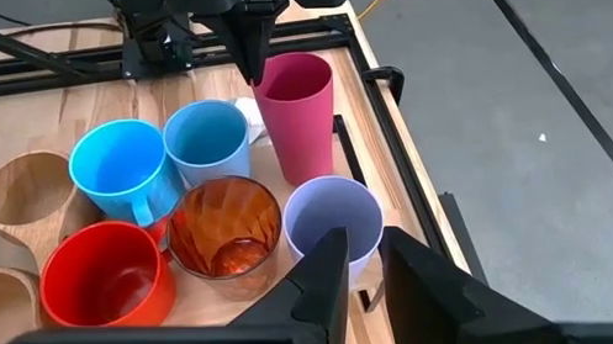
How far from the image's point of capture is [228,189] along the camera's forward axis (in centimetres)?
35.6

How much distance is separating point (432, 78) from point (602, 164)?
884mm

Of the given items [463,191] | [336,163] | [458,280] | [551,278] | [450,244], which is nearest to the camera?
[458,280]

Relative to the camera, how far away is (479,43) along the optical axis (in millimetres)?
2182

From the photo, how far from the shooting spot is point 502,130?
72.20 inches

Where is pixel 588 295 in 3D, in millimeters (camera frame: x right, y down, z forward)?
(1045, 457, 1400)

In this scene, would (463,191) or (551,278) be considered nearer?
(551,278)

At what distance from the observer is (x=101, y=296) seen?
1.260 feet

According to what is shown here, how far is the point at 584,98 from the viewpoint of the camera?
1962mm

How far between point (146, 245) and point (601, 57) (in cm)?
263.0

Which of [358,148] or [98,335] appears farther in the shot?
[358,148]

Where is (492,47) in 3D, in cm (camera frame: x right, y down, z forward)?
(103.9, -69.5, 216.3)

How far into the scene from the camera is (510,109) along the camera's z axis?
1.911m

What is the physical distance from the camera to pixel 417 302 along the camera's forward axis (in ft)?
0.248

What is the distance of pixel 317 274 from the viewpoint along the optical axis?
0.247 feet

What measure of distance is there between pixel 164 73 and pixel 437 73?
5.358ft

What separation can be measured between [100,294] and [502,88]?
2.081m

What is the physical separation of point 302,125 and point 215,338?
0.341 m

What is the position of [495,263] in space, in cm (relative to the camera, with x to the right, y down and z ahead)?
(71.5, 34.5, 146.4)

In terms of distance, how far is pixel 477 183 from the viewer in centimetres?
166.7

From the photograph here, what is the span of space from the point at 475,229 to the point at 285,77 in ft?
4.485

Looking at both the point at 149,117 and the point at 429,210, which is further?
the point at 149,117

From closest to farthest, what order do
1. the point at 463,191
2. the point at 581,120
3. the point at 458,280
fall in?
the point at 458,280, the point at 463,191, the point at 581,120
